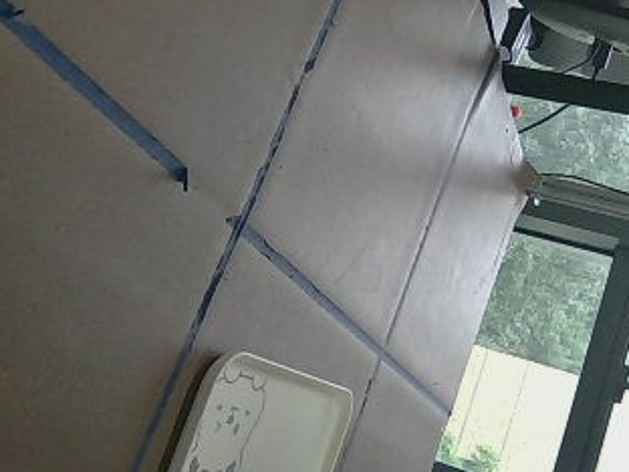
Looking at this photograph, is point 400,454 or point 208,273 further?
point 400,454

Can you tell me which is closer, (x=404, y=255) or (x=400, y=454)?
(x=404, y=255)

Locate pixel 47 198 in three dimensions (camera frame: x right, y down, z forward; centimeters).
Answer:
(-13.6, -2.0, 50.5)

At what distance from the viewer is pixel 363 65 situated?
81.0 cm

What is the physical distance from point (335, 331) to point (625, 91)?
58.1 centimetres

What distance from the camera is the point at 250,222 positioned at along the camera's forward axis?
702mm

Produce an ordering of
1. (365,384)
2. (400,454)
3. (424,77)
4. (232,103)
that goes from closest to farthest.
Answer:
(232,103) < (424,77) < (365,384) < (400,454)

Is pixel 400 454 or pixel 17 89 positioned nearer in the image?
pixel 17 89

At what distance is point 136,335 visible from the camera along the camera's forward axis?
607 mm

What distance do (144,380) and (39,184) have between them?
181 millimetres

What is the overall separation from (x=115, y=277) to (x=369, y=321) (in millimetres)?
444

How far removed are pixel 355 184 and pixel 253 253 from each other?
17.3 centimetres

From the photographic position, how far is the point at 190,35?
577 millimetres

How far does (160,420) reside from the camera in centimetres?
66.0

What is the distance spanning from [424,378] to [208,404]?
0.555 metres

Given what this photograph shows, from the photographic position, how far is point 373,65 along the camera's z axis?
0.827 m

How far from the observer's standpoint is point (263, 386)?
78.5cm

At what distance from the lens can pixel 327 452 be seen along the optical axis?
0.954 m

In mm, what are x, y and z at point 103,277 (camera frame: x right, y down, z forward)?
(-120, 23, 563)

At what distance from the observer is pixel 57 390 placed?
553 millimetres

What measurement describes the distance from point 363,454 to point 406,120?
39.1cm

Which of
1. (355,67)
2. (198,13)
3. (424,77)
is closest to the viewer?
(198,13)

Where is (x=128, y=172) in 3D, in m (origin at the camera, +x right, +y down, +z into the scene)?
(-0.106, -0.037, 0.558)
